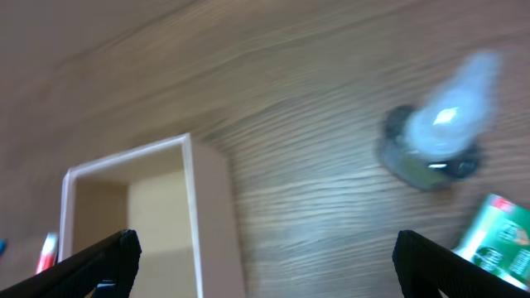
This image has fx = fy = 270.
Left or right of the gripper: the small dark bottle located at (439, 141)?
right

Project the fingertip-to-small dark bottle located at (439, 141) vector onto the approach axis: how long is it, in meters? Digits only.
0.214

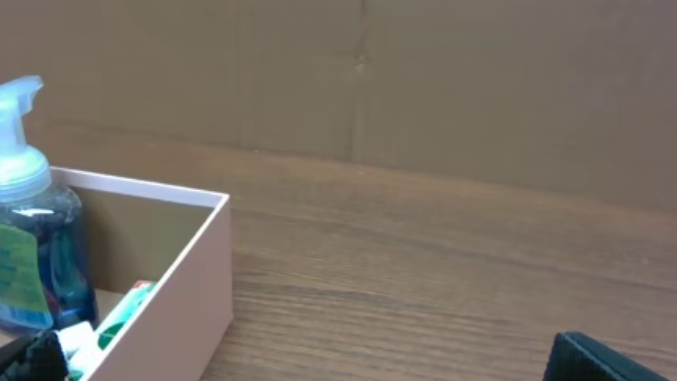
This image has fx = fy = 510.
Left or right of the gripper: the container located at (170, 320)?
left

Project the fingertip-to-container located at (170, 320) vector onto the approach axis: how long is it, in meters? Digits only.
0.133

